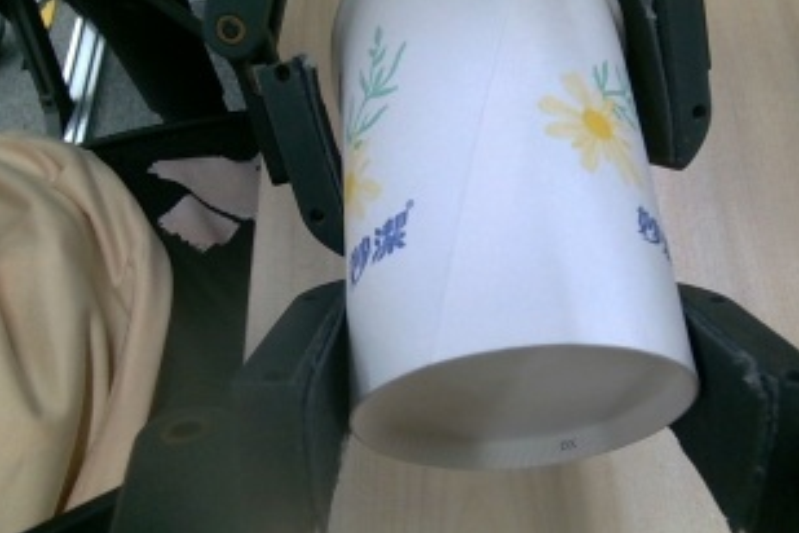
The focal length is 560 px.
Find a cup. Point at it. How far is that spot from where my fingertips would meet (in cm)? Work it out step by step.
Where the fingertips would meet: pixel (501, 319), depth ≈ 11.2 cm
Cup: pixel (510, 221), depth ≈ 6.5 cm
Ahead = object depth − fingertip depth = 6.5 − 11.2 = -4.7 cm
Right of the fingertips ≈ -0.3 cm
Down from the fingertips ≈ -1.4 cm
Straight-line distance = √(ahead² + right² + down²) = √((-4.7)² + (-0.3)² + (-1.4)²) = 4.9 cm
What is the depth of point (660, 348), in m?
0.066
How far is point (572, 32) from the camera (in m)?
0.079
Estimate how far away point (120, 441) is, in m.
0.214
